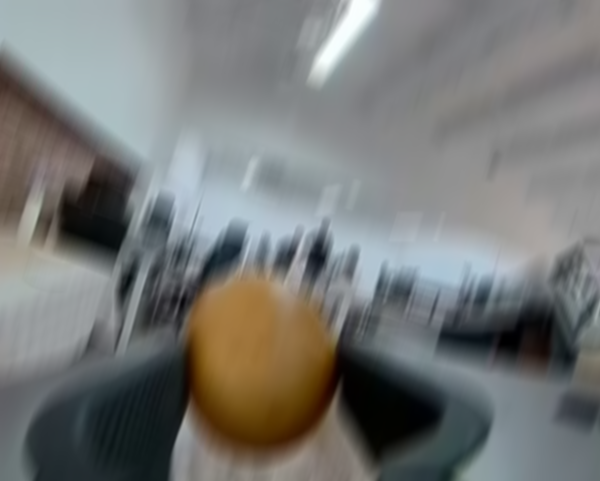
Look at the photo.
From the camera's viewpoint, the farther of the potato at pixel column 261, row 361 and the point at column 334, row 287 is the point at column 334, row 287.
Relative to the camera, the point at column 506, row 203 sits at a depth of 5.06 m.
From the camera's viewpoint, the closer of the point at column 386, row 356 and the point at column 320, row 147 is the point at column 386, row 356.
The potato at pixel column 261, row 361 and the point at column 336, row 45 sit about 2.75 m from each other.
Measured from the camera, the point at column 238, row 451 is 0.09 m away.
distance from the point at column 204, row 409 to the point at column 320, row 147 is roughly 4.04 m
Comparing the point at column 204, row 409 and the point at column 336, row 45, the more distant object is the point at column 336, row 45.
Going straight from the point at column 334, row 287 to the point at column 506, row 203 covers 4.18 m.
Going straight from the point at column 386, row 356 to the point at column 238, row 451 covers 0.07 m.
